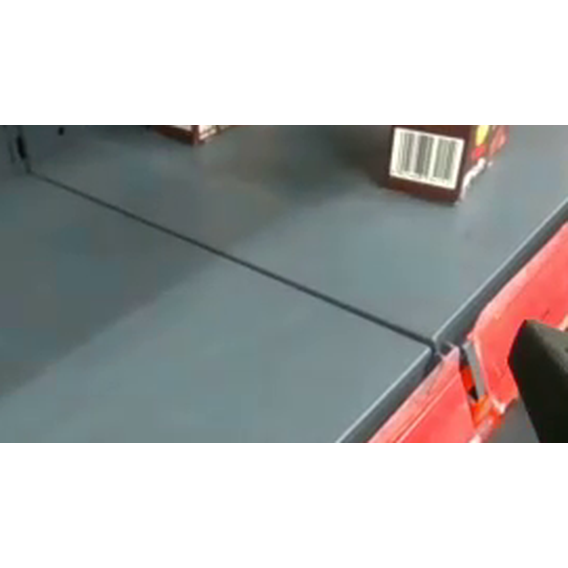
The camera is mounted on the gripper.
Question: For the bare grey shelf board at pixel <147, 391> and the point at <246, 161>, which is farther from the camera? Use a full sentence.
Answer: Between the bare grey shelf board at pixel <147, 391> and the point at <246, 161>, the greater distance from the camera belongs to the point at <246, 161>.

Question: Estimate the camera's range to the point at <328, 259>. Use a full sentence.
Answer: The camera sees the point at <328, 259> at a depth of 0.363m.

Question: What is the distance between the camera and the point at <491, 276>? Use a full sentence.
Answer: The depth of the point at <491, 276> is 0.353m.

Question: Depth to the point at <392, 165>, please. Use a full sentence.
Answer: The image puts the point at <392, 165> at a depth of 0.418m.

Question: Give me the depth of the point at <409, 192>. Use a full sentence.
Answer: Relative to the camera, the point at <409, 192> sits at a depth of 0.423m.

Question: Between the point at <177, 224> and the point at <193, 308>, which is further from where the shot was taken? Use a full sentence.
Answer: Between the point at <193, 308> and the point at <177, 224>, the more distant from the lens is the point at <177, 224>.

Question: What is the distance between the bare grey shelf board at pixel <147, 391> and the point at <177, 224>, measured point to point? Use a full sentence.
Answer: Taking depth into account, the bare grey shelf board at pixel <147, 391> and the point at <177, 224> are 0.137m apart.

